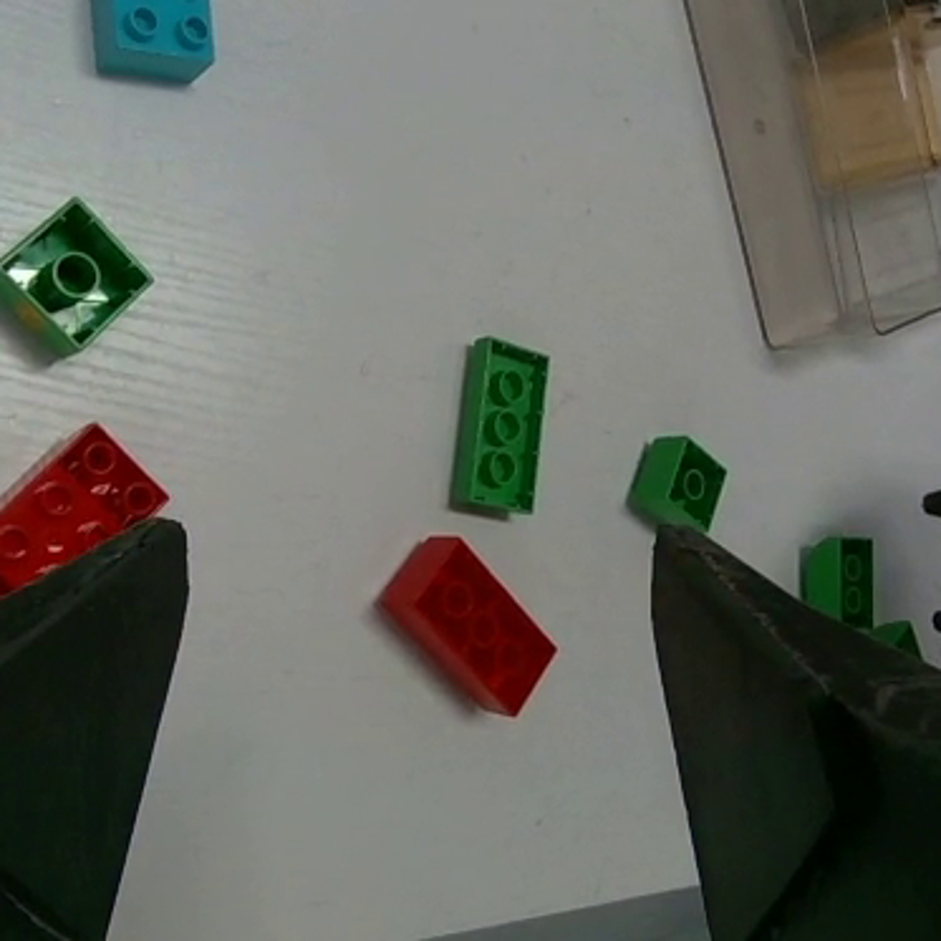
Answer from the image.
| the red brick near (470, 621) real width | 36 mm |
| the red brick near (470, 621) end-to-end length | 67 mm |
